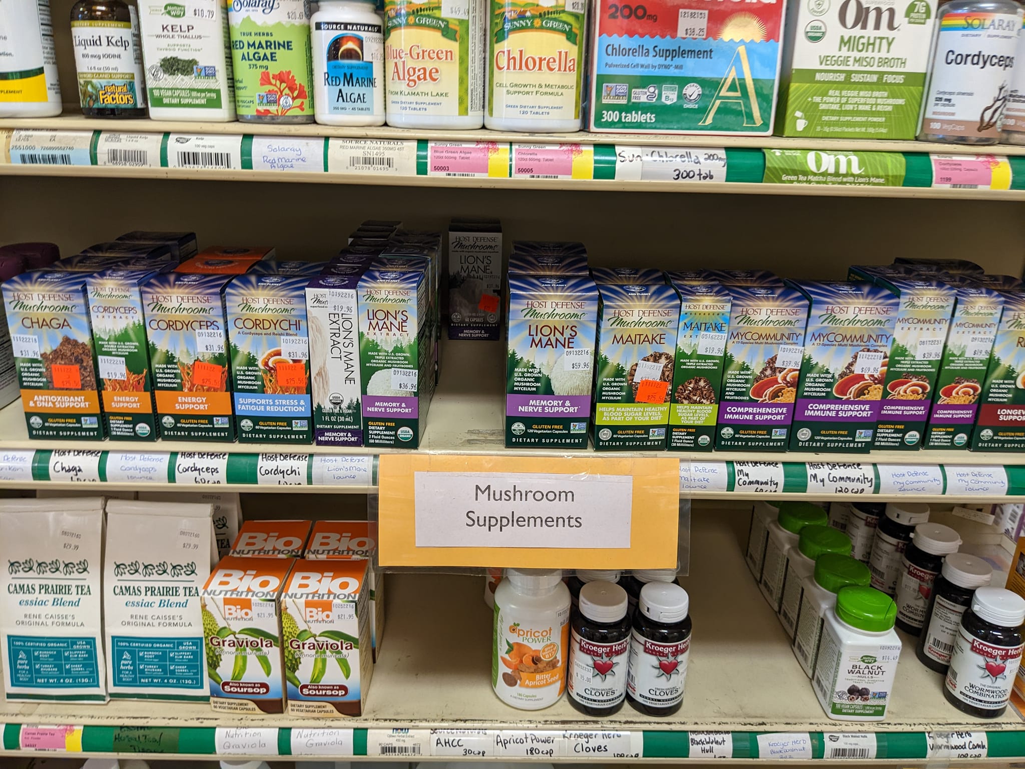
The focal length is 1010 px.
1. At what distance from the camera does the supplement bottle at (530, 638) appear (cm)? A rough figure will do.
78
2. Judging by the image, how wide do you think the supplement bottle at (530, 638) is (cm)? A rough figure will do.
6
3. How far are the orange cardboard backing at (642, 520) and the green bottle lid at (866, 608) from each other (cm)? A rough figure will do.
20
